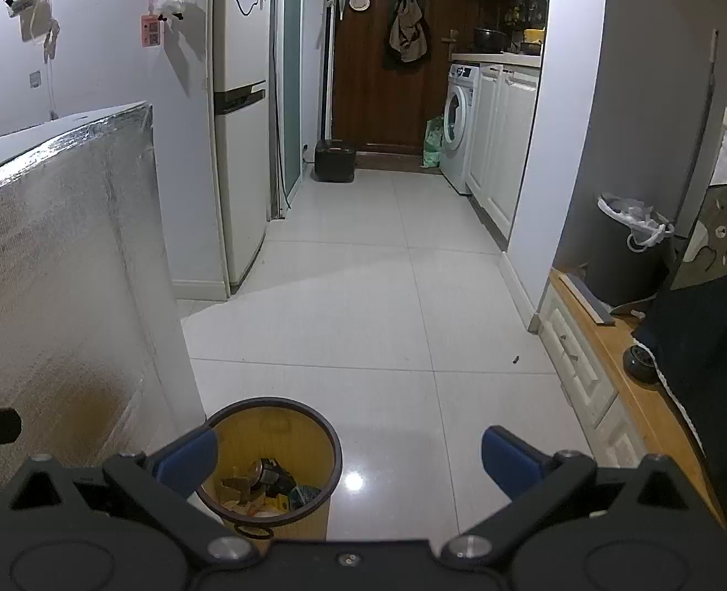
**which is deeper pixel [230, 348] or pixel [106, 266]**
pixel [230, 348]

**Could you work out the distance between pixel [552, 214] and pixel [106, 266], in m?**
1.235 m

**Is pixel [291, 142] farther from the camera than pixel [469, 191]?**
no

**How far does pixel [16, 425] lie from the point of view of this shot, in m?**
0.154 m

